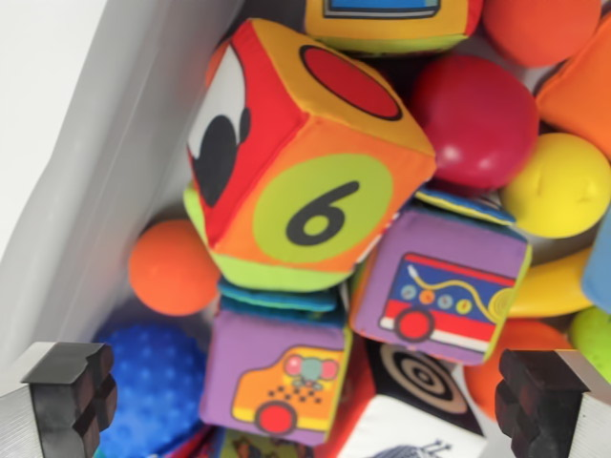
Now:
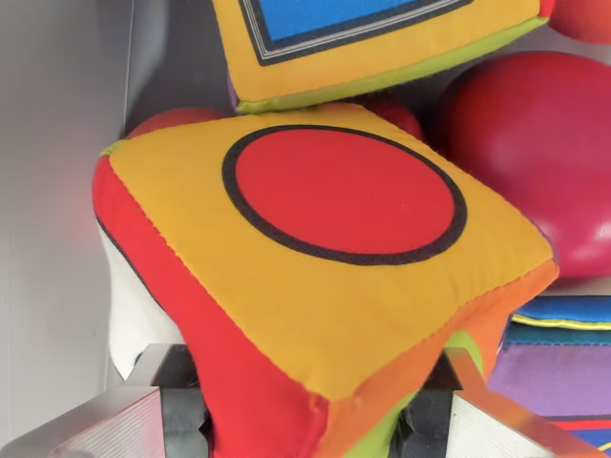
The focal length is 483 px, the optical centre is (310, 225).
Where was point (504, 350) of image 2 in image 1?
[406, 211]
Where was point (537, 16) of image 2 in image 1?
[463, 34]
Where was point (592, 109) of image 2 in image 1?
[484, 92]
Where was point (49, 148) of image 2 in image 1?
[192, 32]
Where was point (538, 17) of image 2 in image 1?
[463, 34]
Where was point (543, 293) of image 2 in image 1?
[436, 189]
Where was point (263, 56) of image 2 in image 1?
[326, 13]
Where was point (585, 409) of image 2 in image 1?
[441, 254]
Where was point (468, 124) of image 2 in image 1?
[421, 86]
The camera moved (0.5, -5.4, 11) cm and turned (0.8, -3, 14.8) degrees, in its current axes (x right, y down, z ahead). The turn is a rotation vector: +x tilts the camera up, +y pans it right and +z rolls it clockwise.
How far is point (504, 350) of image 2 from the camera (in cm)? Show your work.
In image 1: (406, 211)
Lens distortion: small
Corrected for the turn = (406, 211) rotated by (-0.8, 3, -14.8) degrees = (426, 190)
Parallax in y = 190 - 350 = -160 px
Pixels from centre = 190 - 225 = -35 px
Depth = (focal length * move down - pixels from centre * move ahead) / parallax = (483 * (-5.4) - (-35) * 11) / (-160) = (-2608.2 - (-385)) / (-160) = -2223.2 / (-160) = 13.9 cm
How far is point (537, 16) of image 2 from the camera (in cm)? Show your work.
In image 1: (463, 34)
Lens distortion: small
Corrected for the turn = (463, 34) rotated by (-0.8, 3, -14.8) degrees = (436, 3)
Parallax in x = 436 - 537 = -101 px
Pixels from centre = 436 - 310 = 126 px
Depth = (focal length * move right - pixels from centre * move ahead) / parallax = (483 * 0.5 - 126 * 11) / (-101) = (241.5 - 1386) / (-101) = -1144.5 / (-101) = 11.3 cm
